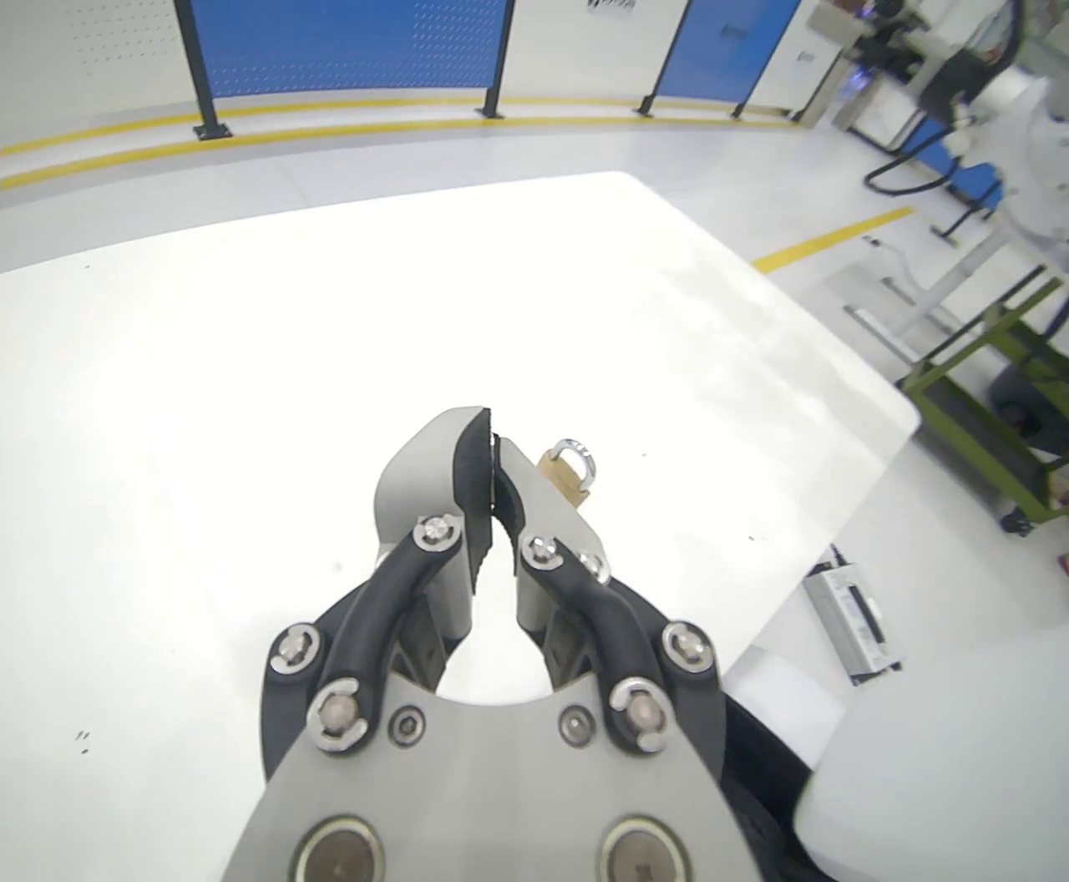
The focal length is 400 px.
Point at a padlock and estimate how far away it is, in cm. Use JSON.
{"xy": [569, 473], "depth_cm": 28.6}
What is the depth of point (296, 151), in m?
1.54
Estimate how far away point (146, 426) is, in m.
0.27
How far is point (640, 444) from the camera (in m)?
0.36
